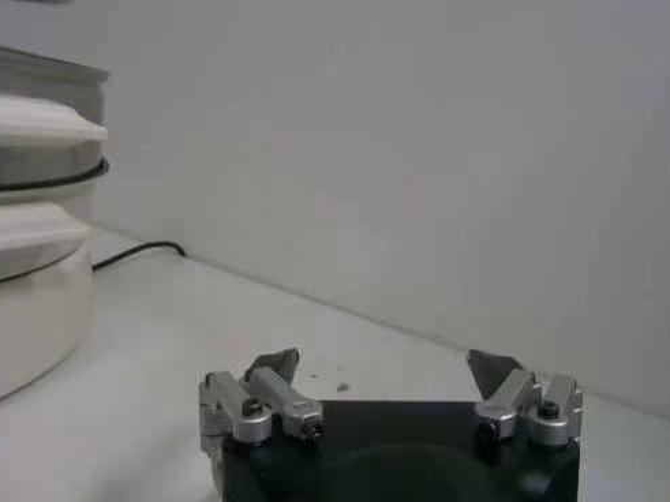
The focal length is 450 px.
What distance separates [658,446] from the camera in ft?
1.296

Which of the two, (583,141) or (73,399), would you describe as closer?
(73,399)

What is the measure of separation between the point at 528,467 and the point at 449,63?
42.4 cm

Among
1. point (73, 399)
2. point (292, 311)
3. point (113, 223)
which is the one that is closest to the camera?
point (73, 399)

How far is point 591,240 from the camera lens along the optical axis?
17.27 inches

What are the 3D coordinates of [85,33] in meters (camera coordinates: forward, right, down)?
(0.643, -0.342, -0.298)

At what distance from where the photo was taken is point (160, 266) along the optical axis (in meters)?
0.585

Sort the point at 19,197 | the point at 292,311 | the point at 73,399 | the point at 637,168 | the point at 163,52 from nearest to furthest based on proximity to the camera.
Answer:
the point at 19,197
the point at 73,399
the point at 637,168
the point at 292,311
the point at 163,52

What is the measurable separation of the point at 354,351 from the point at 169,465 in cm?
21.9

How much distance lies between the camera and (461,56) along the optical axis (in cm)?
45.5

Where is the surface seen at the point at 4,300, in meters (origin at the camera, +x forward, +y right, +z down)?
(0.283, -0.198, 0.030)

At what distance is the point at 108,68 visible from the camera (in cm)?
63.9

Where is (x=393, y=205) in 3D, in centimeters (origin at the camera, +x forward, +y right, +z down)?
(51.3, 6.7, -5.2)

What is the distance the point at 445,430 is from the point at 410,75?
0.418 metres

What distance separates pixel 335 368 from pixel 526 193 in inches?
10.30

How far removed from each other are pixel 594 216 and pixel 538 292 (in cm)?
9.6

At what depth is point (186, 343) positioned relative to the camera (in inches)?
16.46

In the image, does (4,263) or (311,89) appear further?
(311,89)

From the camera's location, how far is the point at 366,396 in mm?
382

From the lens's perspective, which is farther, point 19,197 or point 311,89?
point 311,89

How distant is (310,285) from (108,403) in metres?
0.288

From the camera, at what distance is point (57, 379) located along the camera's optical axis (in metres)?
0.339

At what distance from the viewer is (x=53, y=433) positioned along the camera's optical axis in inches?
11.39
